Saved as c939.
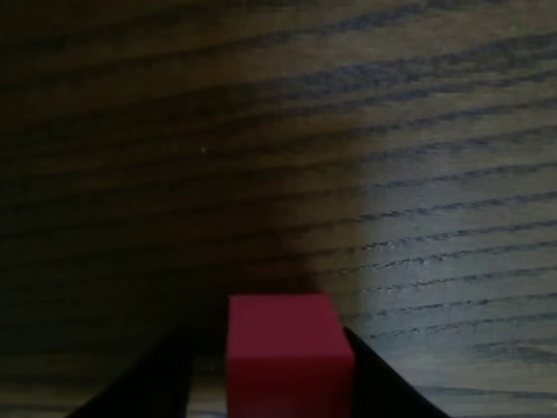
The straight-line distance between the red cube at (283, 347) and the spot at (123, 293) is 4.8 cm.
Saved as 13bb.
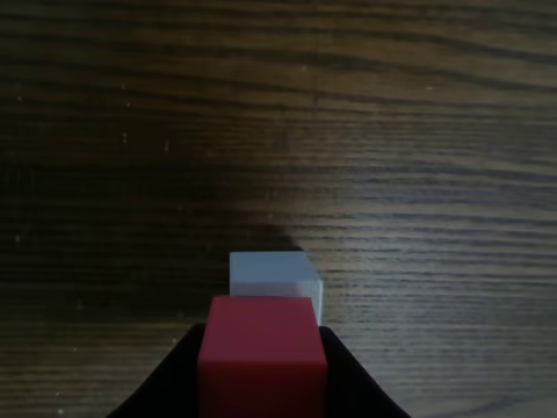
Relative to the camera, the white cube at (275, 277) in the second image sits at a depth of 11.0 cm.
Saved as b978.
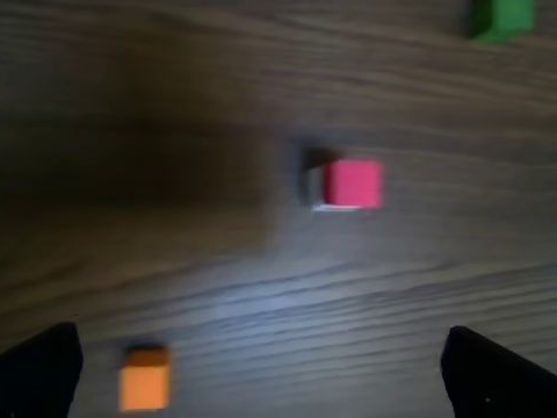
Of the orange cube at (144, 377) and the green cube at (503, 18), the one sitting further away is the green cube.
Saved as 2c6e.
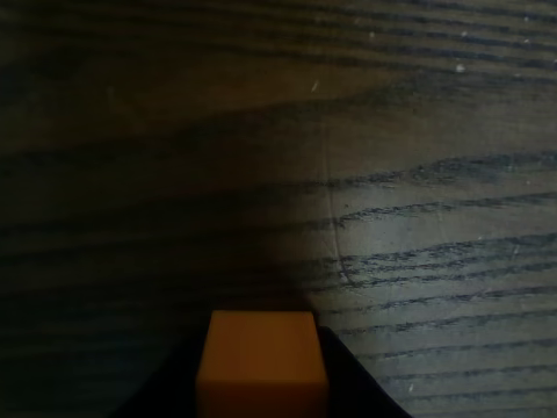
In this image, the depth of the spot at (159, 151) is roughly 8.5 cm.
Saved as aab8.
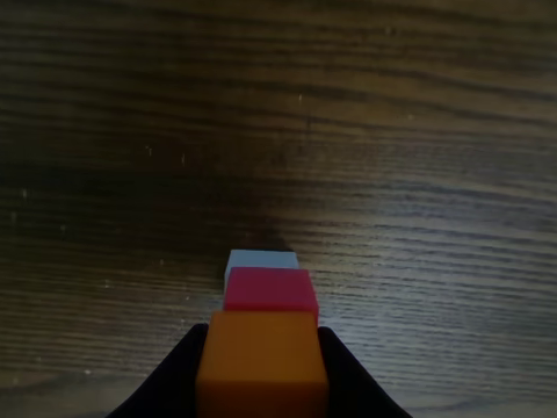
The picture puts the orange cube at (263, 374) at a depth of 7.6 cm.
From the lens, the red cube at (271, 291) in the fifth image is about 10.6 cm away.
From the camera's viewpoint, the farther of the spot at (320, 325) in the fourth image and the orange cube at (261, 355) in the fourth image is the spot at (320, 325) in the fourth image.
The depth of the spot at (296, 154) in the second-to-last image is 8.8 cm.
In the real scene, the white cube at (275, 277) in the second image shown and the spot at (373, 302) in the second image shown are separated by 4.7 cm, point to point.
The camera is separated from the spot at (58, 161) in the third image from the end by 22.8 cm.
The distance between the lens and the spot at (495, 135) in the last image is 14.7 cm.
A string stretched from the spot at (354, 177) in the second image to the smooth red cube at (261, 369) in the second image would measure 7.4 cm.
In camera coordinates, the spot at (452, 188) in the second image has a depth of 13.5 cm.
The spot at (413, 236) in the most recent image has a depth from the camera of 15.3 cm.
